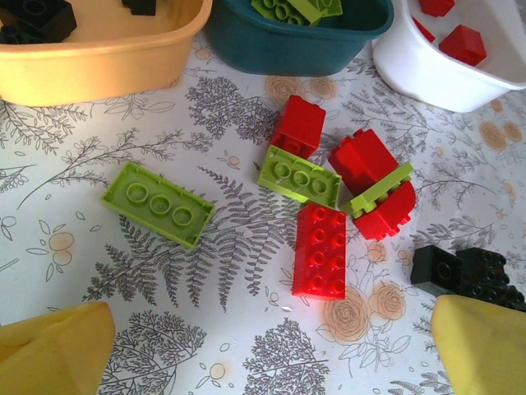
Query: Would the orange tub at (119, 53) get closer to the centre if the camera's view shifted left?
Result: yes
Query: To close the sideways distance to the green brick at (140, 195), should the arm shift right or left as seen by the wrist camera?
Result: left
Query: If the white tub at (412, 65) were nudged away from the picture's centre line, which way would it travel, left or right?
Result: right
